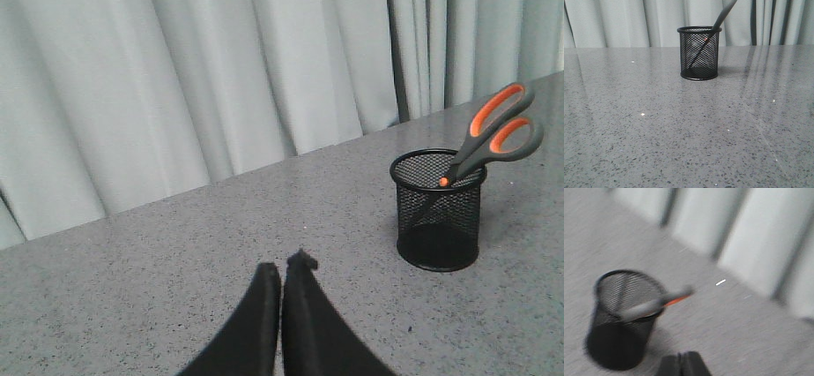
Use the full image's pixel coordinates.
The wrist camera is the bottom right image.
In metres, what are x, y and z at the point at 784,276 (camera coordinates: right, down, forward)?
(0.183, -0.010, 0.676)

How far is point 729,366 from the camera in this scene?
50.5 centimetres

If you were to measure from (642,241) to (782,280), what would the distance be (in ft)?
0.93

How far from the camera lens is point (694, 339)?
1.725 feet

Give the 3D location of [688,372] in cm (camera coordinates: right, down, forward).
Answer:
(0.0, 2.5, 9.6)

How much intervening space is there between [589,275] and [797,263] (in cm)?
37.9

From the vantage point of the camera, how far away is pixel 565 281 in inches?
21.12

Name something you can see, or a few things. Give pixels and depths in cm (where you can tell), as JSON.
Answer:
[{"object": "bucket", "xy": [621, 324]}, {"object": "scissors", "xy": [655, 305], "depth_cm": 33.2}]

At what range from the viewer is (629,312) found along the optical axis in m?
0.33

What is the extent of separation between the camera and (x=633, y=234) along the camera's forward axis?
0.70 m

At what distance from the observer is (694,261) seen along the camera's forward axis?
27.24 inches

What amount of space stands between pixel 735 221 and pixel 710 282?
5.17 inches

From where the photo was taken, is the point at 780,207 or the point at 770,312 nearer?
the point at 780,207

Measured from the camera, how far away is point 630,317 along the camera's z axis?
33.1 centimetres

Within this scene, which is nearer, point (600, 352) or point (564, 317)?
point (600, 352)

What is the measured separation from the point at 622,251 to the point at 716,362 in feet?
0.90

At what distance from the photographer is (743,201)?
670 mm
